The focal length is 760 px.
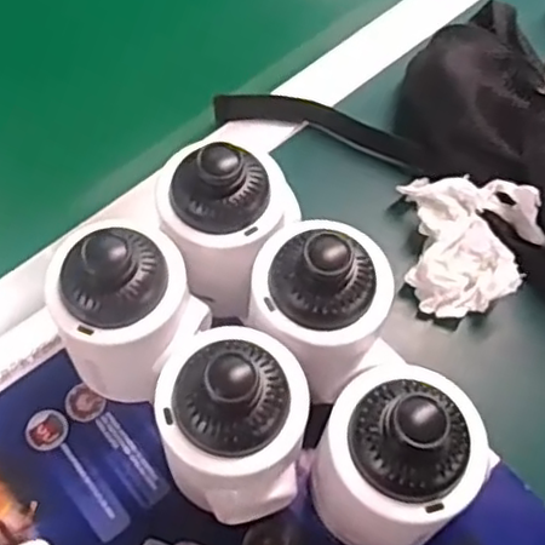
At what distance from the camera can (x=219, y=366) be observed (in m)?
0.355

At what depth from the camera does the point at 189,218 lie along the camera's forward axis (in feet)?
1.373

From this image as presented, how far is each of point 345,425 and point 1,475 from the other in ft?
0.687

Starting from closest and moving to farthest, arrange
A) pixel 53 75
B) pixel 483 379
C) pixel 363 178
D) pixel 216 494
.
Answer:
pixel 216 494
pixel 483 379
pixel 363 178
pixel 53 75

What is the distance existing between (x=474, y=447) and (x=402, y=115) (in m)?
0.277

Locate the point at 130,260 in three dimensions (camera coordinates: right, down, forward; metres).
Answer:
(-0.072, -0.006, 0.384)

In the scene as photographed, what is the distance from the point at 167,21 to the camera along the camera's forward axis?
79.4cm

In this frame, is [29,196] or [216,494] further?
[29,196]

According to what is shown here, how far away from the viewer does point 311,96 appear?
1.929 ft

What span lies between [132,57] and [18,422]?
460 mm

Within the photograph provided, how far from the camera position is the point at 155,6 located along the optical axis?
0.782 m

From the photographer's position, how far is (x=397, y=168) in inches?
21.93

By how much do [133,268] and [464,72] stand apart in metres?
0.276

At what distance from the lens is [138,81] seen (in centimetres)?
80.0

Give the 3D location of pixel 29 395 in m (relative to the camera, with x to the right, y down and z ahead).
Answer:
(-0.149, 0.075, 0.467)

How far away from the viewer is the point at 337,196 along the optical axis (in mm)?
545

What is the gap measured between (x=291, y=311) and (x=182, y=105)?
0.492m

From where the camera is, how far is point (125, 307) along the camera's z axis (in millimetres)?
391

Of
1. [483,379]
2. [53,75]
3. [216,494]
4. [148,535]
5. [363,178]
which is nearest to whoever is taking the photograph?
[216,494]

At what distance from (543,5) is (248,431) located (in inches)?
18.65

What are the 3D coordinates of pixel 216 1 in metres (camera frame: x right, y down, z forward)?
(-0.061, -0.296, 0.808)

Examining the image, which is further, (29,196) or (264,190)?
(29,196)

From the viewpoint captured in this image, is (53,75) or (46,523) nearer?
(46,523)
